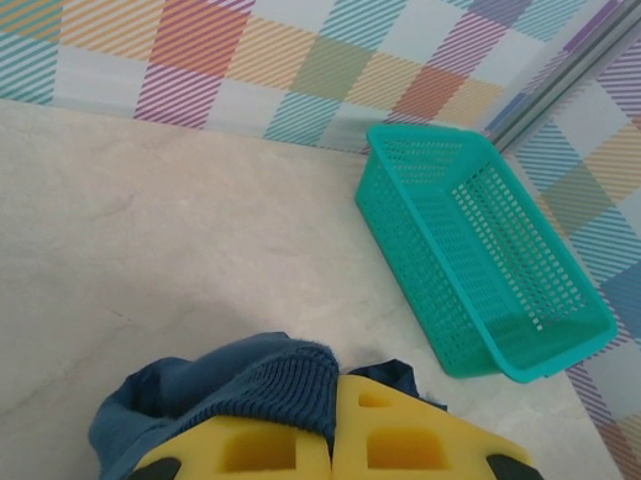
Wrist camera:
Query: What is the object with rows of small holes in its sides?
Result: It is an empty plastic basket.
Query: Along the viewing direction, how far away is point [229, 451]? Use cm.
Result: 7.0
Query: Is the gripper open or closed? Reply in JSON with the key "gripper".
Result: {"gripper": "closed"}
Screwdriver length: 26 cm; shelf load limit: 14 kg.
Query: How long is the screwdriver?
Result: The screwdriver is 26 cm long.
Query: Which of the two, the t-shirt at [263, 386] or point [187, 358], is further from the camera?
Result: point [187, 358]
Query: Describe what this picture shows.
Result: A yellow gripper is at a piece of dark blue ribbed fabric on a pale surface, with an empty teal basket nearby and a colourful checked pattern on the walls behind.
